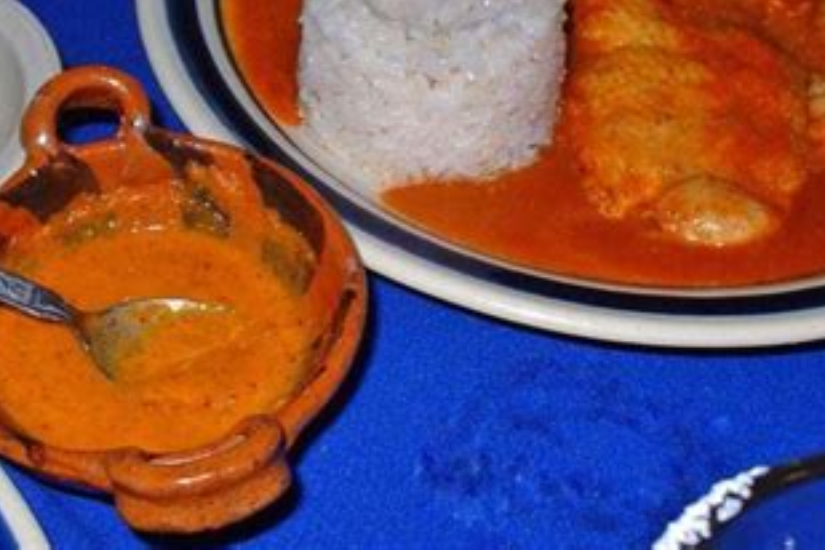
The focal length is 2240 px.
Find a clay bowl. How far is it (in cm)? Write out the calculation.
Position in the image: (140, 169)
Endpoints: (33, 100), (252, 511)
Span in pixels = sqrt((252 - 33)^2 + (511 - 100)^2) = 466 px
Actual span ≈ 11.1 cm
Depth = focal length * actual span / span in pixels = 2240 * 11.1 / 466 = 53.4 cm
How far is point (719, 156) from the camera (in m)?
0.64
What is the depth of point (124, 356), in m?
0.55
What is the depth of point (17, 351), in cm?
54.4
